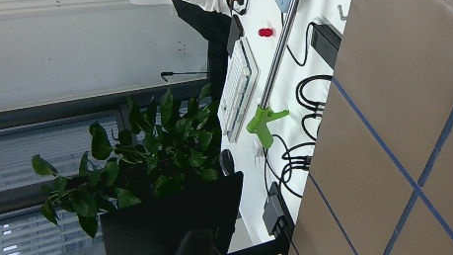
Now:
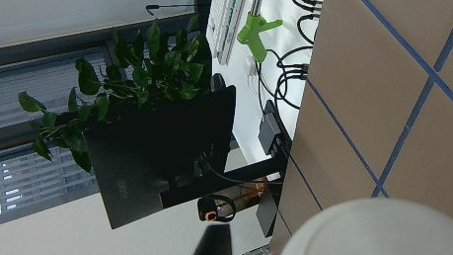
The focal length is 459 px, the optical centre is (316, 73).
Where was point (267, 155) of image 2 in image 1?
[271, 236]
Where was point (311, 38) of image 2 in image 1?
[313, 134]
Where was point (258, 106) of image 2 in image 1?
[263, 186]
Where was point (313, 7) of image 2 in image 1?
[316, 107]
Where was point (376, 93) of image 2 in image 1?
[369, 197]
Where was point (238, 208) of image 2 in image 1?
out of view
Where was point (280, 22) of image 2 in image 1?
[287, 112]
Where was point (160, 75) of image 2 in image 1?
[170, 142]
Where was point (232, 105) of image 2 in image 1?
[239, 190]
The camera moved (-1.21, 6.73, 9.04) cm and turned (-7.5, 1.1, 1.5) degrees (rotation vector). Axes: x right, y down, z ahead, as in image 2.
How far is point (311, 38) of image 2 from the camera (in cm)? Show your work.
Same point in image 1: (313, 134)
Lens distortion: small
Corrected for the turn = (313, 134) rotated by (7.5, -1.1, -1.5) degrees = (305, 74)
Disparity in y = 74 - 38 = 36 px
Pixels from centre = 74 - 73 = 1 px
Depth = (focal length * move down - pixels from centre * move ahead) / disparity = (459 * 6.73 - 1 * 9.04) / 36 = (3089.07 - 9.04) / 36 = 3080.03 / 36 = 85.6 cm
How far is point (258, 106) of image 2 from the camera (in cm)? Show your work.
Same point in image 1: (263, 186)
Lens distortion: small
Corrected for the turn = (263, 186) rotated by (7.5, -1.1, -1.5) degrees = (258, 126)
Disparity in y = 126 - 106 = 20 px
Pixels from centre = 126 - 73 = 53 px
Depth = (focal length * move down - pixels from centre * move ahead) / disparity = (459 * 6.73 - 53 * 9.04) / 20 = (3089.07 - 479.12) / 20 = 2609.95 / 20 = 130.5 cm
